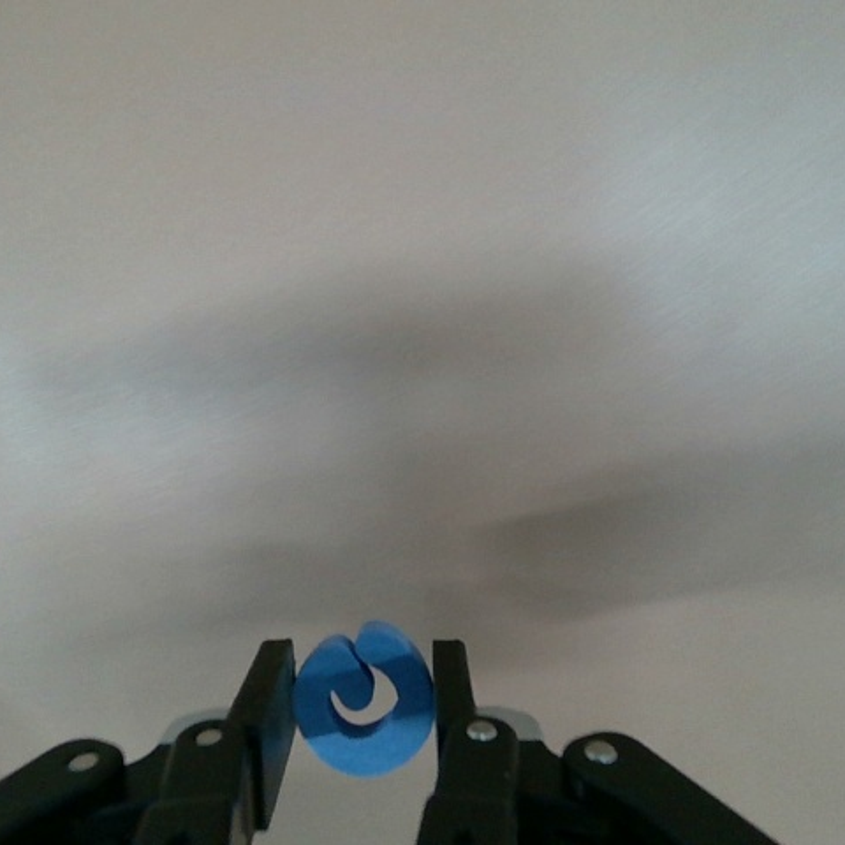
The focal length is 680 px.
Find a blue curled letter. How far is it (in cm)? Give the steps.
Location: (374, 749)
Endpoints: (341, 637), (391, 770)
Span in the image = sqrt((391 - 341)^2 + (770 - 637)^2) = 142 px
Actual span ≈ 3.2 cm
Depth = focal length * actual span / span in the image = 680 * 3.2 / 142 = 15.3 cm
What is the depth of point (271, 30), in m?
0.195
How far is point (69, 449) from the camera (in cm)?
23.6
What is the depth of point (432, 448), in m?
0.206
